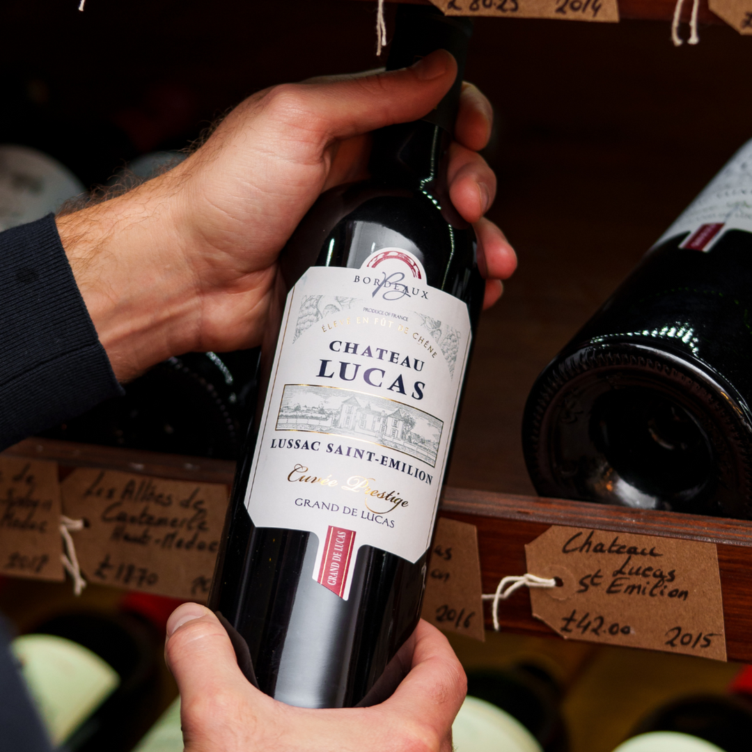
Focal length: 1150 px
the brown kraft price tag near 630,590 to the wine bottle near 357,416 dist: 139 millimetres
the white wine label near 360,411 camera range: 416 millimetres
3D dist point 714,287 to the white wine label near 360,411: 169 millimetres
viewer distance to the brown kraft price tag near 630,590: 463 millimetres
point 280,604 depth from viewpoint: 416 millimetres
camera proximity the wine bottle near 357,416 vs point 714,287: The wine bottle near 357,416
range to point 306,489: 414 millimetres
